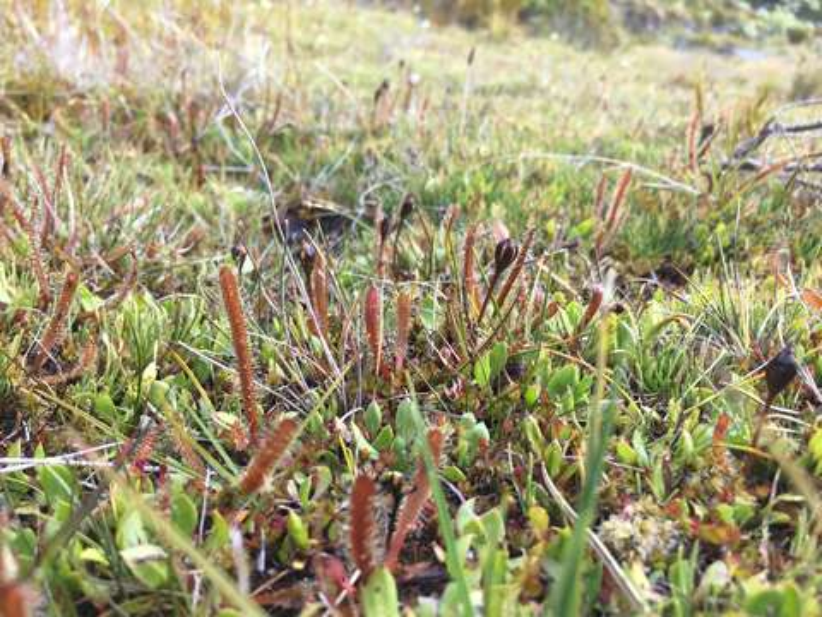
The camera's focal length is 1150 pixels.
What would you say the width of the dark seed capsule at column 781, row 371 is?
0.7 centimetres
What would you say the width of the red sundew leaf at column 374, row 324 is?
0.4 centimetres
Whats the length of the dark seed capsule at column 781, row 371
1.3 centimetres
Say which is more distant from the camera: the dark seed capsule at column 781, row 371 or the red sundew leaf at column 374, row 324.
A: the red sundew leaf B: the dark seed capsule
A
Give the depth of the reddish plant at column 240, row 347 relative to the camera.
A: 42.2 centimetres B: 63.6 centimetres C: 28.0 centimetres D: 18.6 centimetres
C
